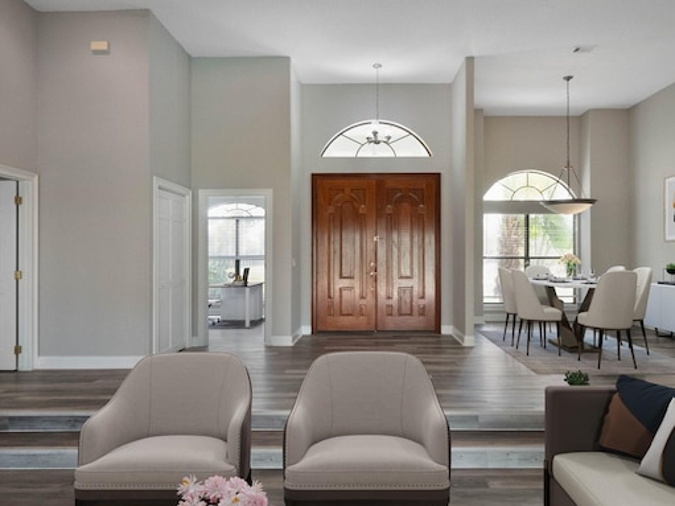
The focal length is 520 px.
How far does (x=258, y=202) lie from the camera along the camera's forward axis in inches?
292

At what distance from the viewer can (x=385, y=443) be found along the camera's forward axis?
2641 mm

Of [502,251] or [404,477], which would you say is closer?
[404,477]

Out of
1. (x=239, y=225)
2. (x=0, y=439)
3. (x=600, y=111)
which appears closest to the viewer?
(x=0, y=439)

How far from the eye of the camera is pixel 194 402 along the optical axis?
2945 millimetres

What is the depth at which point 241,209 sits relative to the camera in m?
10.5

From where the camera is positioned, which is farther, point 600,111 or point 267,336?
point 600,111

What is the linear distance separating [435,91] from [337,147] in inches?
62.8

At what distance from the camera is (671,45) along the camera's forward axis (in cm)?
563

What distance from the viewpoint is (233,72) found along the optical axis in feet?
21.2

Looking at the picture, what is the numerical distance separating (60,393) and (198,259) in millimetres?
2388

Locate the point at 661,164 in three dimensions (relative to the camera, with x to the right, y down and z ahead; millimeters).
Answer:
(4643, -1269, 7164)

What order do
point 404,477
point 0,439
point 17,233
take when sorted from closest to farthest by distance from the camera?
1. point 404,477
2. point 0,439
3. point 17,233

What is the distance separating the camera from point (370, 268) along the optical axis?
7.38 m

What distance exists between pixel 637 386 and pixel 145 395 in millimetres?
2546

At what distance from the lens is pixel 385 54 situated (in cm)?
614

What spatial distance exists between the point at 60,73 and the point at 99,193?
4.08ft

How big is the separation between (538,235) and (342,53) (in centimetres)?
466

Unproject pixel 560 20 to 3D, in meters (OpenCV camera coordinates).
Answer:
(2.26, -2.35, 5.10)

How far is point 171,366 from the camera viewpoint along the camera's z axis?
2996 mm

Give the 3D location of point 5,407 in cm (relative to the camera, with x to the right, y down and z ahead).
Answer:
(-248, 116, 406)

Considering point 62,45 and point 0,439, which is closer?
point 0,439

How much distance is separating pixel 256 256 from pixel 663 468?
883 cm
